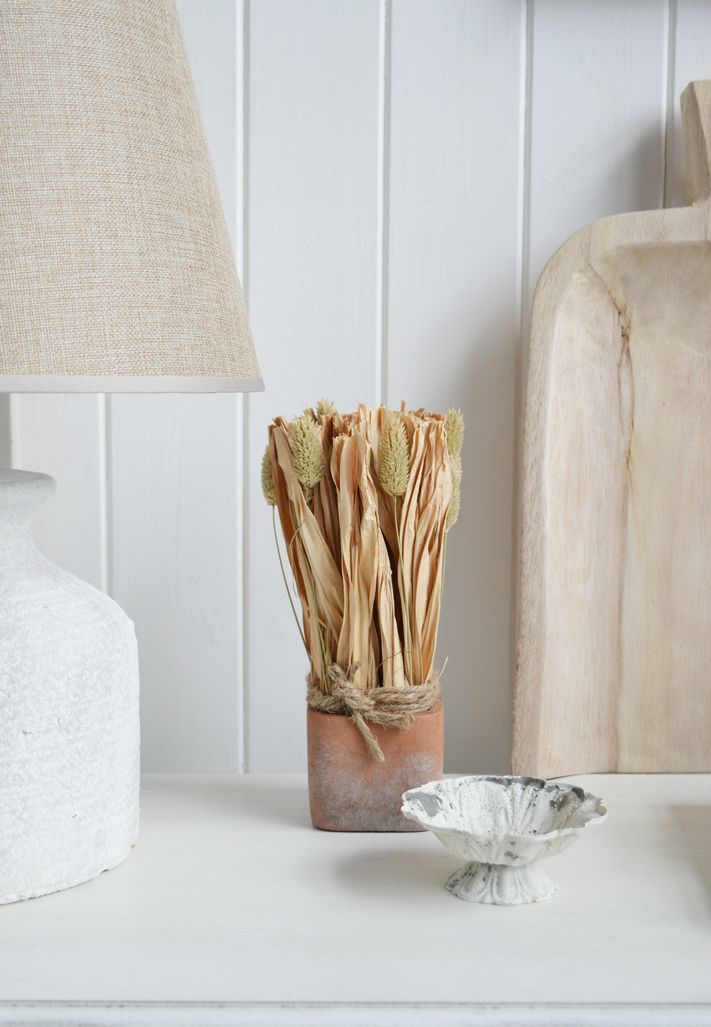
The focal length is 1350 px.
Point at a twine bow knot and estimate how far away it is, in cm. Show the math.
Location: (371, 702)
Opposite edges: (307, 693), (429, 708)
Size in the image = sqrt((429 - 307)**2 + (708 - 693)**2) = 123 px
True size ~ 7.3 cm
Depth = focal length * true size / size in the image = 1350 * 7.3 / 123 = 80.1 cm
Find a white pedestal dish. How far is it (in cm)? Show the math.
Location: (502, 832)
Opposite edges: (405, 816), (598, 822)
Size in the image = sqrt((598 - 405)**2 + (822 - 816)**2) = 193 px
True size ~ 10.9 cm
Depth = focal length * true size / size in the image = 1350 * 10.9 / 193 = 76.2 cm
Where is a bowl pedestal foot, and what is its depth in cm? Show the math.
Location: (501, 883)
Opposite edges: (447, 882), (555, 885)
Size in the image = sqrt((555 - 447)**2 + (885 - 882)**2) = 108 px
True size ~ 5.9 cm
Depth = focal length * true size / size in the image = 1350 * 5.9 / 108 = 73.8 cm
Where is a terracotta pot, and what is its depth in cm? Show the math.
Location: (366, 777)
Opposite edges: (308, 794), (443, 741)
Size in the image = sqrt((443 - 308)**2 + (794 - 741)**2) = 145 px
True size ~ 8.7 cm
Depth = focal length * true size / size in the image = 1350 * 8.7 / 145 = 81.0 cm
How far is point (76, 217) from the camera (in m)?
0.652
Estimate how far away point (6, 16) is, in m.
0.655
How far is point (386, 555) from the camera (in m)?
0.808
